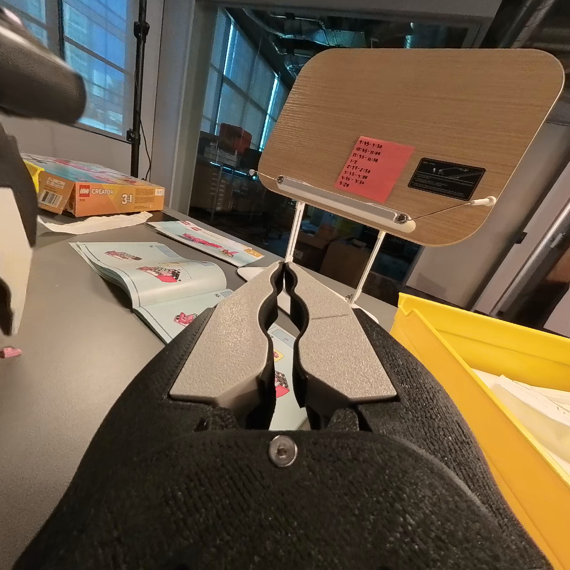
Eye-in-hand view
- distance from camera to pixel (510, 286)?
[A] 6.74 m
[B] 0.72 m
[C] 3.20 m
[D] 1.52 m
- [C]
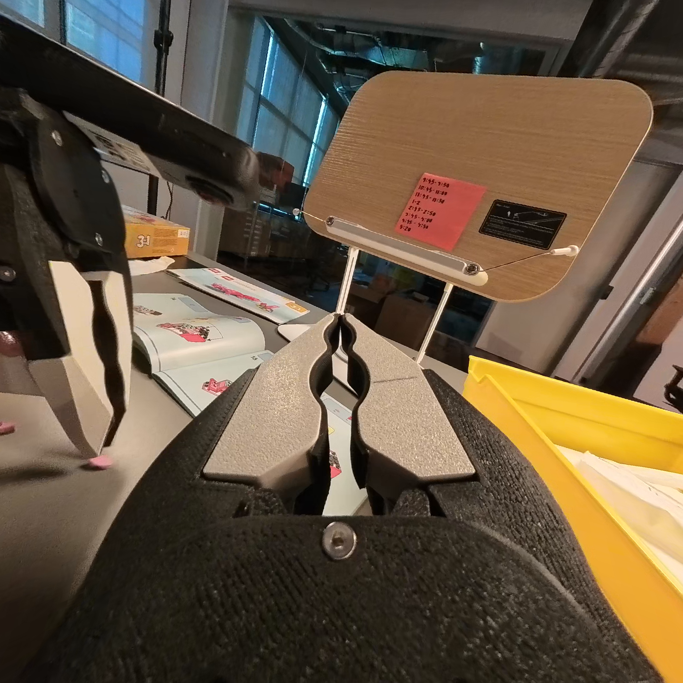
- distance from camera to pixel (120, 496)?
[A] 0.08 m
[B] 0.15 m
- [B]
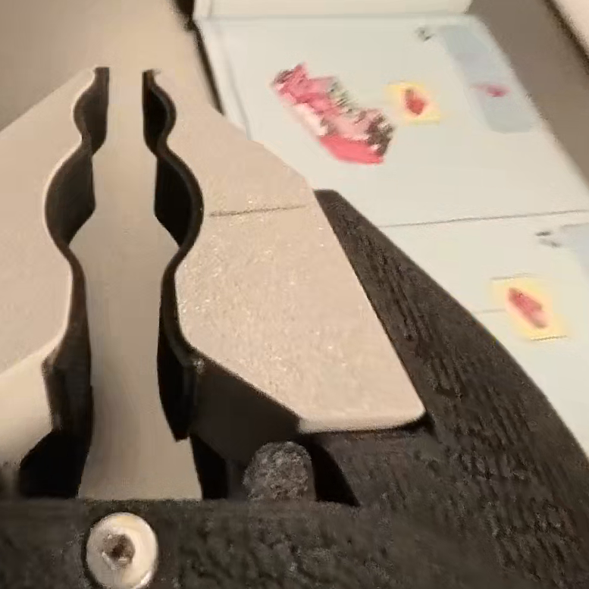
- distance from camera to pixel (256, 230)?
[A] 0.36 m
[B] 0.23 m
[C] 0.09 m
[D] 0.14 m
- [C]
